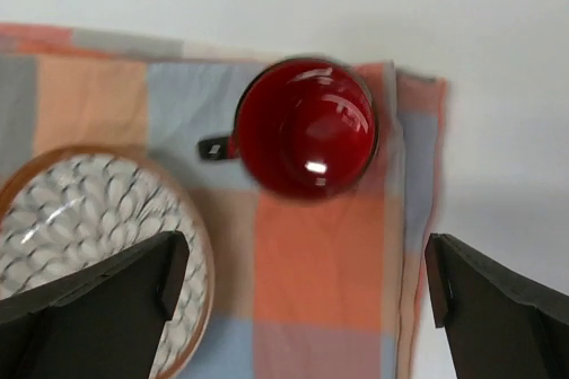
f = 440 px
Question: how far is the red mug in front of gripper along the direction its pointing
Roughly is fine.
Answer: About 17cm.

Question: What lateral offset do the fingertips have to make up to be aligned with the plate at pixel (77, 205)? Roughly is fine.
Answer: My estimate is 20cm to the left.

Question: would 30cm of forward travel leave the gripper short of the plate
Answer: No.

